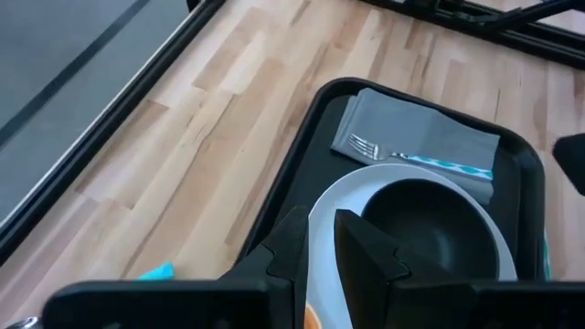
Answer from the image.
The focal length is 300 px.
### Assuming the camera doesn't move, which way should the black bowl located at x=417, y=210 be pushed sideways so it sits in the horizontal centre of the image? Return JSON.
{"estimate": "left"}

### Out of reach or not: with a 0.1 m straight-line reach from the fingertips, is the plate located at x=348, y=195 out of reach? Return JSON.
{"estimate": true}

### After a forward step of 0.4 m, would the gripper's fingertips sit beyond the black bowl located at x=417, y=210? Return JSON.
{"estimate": true}

